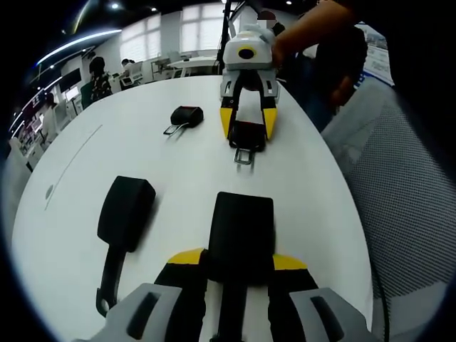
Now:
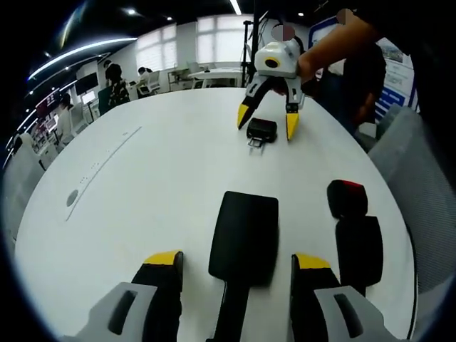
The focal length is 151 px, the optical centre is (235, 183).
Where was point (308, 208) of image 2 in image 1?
[197, 188]
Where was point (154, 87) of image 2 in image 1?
[137, 78]
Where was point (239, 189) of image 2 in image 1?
[144, 172]
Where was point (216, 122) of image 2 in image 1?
[157, 113]
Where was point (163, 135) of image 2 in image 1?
[114, 129]
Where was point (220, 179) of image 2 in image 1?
[135, 164]
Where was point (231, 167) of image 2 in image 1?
[146, 153]
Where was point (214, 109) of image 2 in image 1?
[164, 100]
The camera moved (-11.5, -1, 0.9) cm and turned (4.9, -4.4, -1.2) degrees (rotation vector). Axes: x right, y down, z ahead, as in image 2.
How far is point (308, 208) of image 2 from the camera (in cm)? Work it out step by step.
Same point in image 1: (197, 188)
Lens distortion: too large to triangulate
Depth by eye ≈ 16.0 cm
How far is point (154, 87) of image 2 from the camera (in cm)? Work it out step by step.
Same point in image 1: (137, 78)
Lens distortion: too large to triangulate
Depth by eye ≈ 255.7 cm
